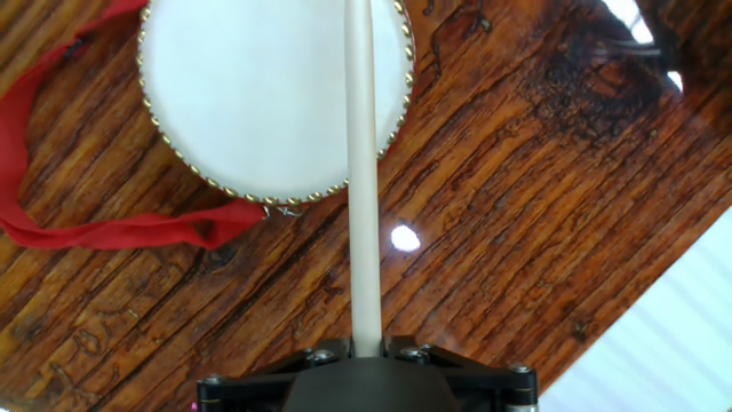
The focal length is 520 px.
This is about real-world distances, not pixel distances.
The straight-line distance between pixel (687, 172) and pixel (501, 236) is 17.6 centimeters.
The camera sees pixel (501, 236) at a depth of 46.0 centimeters.
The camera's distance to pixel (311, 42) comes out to 30.0 centimeters.
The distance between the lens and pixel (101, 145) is 41.4 centimeters.
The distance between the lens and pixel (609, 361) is 49.9 centimeters.
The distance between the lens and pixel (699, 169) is 46.2 centimeters.
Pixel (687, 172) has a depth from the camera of 46.2 centimeters.
